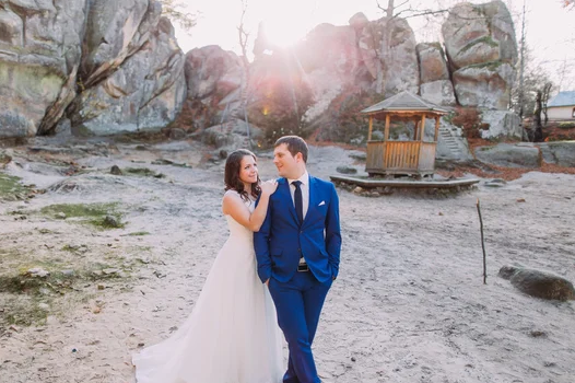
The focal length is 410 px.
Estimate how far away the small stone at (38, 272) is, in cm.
534.4
